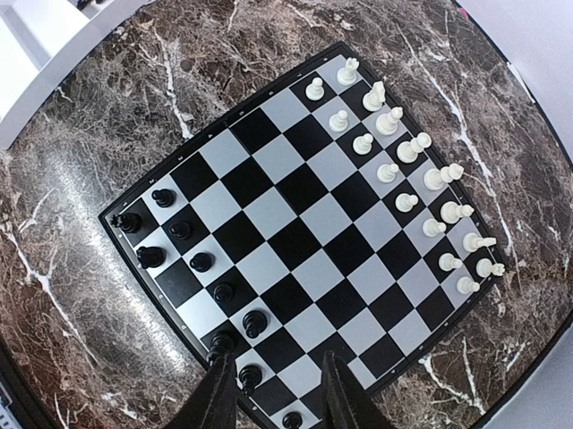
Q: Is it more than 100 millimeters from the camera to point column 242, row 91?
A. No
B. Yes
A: B
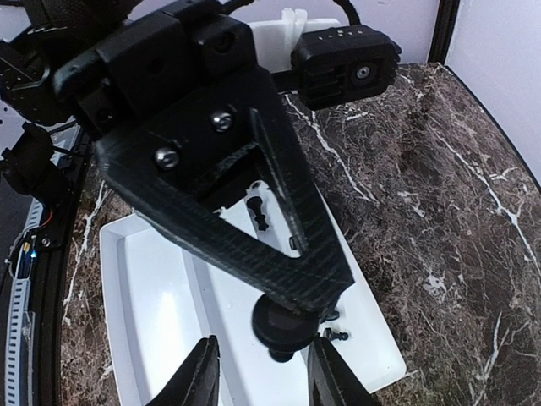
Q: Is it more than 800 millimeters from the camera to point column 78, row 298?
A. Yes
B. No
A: B
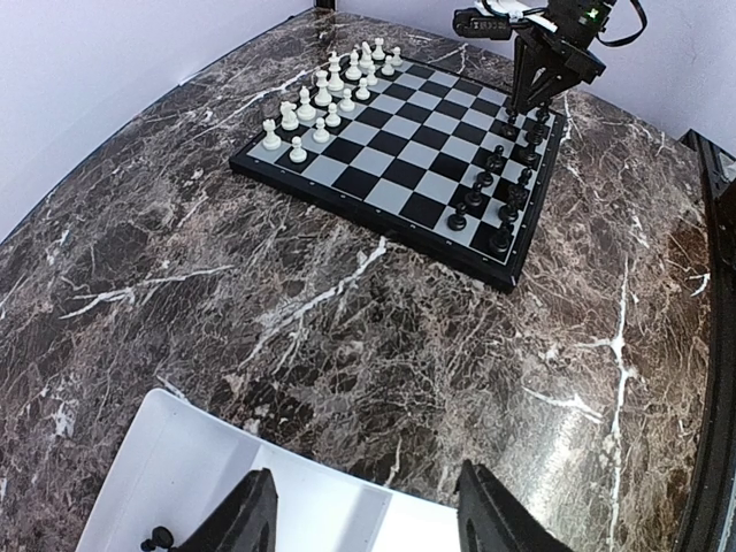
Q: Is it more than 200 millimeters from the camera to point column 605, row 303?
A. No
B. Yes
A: B
